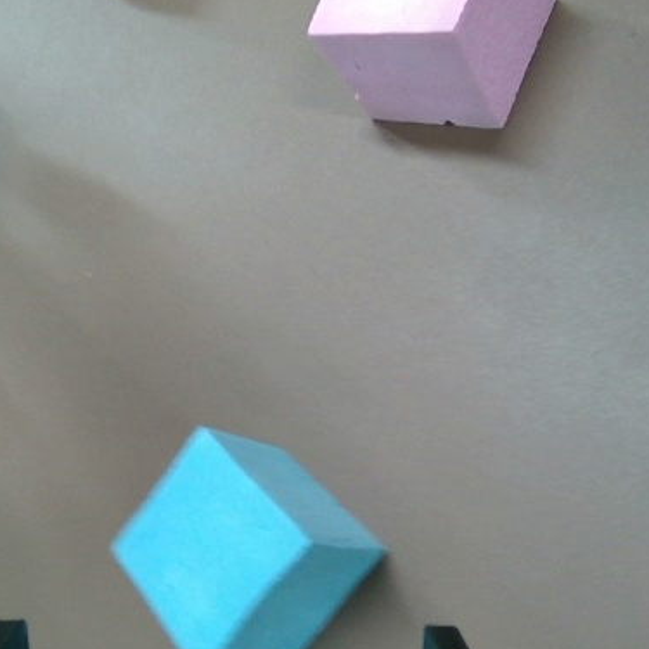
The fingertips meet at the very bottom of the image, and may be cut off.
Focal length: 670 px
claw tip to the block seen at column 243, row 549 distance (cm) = 5.7
